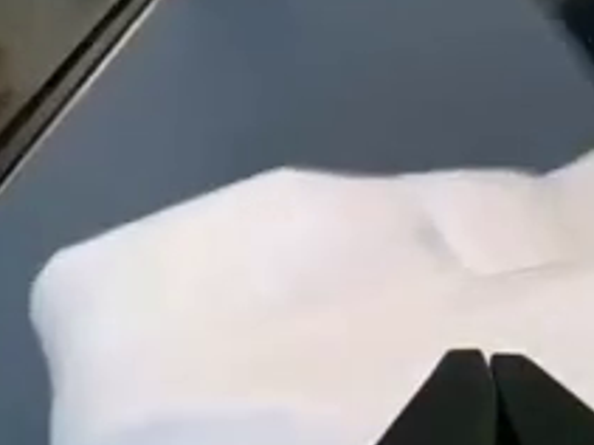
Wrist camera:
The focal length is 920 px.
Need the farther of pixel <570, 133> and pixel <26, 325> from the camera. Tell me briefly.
Pixel <570, 133> lies farther out.
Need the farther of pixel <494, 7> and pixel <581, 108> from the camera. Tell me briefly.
Pixel <494, 7> lies farther out.
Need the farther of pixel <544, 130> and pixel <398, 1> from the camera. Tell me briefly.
Pixel <398, 1> lies farther out.
